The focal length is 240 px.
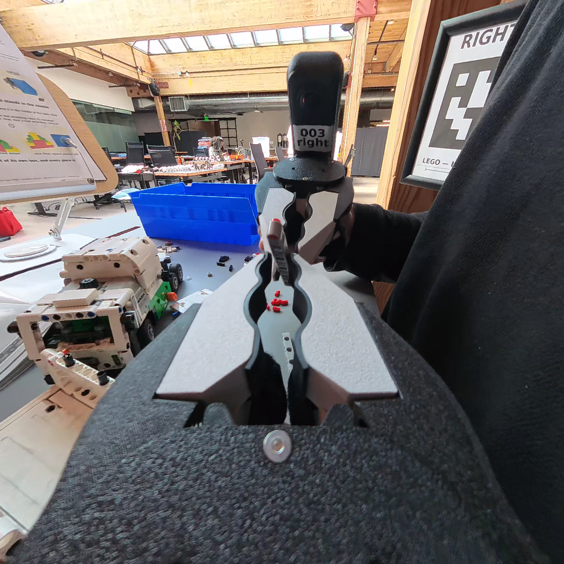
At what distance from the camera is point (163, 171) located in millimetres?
3004

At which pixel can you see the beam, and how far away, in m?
[279, 253], 0.133 m

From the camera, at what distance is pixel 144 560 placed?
0.037 meters

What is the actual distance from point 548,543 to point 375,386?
0.152m

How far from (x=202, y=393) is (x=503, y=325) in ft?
0.613

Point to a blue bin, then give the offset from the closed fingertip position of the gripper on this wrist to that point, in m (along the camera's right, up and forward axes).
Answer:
(195, 213), offset (-0.185, 0.131, 0.352)

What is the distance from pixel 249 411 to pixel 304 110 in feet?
0.855

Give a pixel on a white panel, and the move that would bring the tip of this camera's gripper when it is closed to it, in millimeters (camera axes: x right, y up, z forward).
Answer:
[27, 427], offset (-179, -117, 14)

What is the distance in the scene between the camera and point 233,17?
4.019 meters

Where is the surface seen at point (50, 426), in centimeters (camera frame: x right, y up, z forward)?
(-16.4, -10.3, 16.8)

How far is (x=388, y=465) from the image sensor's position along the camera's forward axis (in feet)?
0.154

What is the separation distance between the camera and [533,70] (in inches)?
6.46

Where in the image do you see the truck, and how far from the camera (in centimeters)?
(100, 293), 20.9 centimeters

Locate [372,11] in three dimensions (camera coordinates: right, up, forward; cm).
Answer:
(142.9, 428.1, 374.3)

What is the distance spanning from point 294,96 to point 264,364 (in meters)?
0.238

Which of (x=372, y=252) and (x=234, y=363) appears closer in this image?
(x=234, y=363)

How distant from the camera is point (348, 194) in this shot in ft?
0.699

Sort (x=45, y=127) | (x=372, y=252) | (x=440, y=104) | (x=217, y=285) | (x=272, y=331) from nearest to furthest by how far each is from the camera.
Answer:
(x=272, y=331), (x=372, y=252), (x=217, y=285), (x=45, y=127), (x=440, y=104)

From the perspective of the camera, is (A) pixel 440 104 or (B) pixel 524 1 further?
(A) pixel 440 104

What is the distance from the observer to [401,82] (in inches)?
27.30

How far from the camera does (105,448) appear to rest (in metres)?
0.053
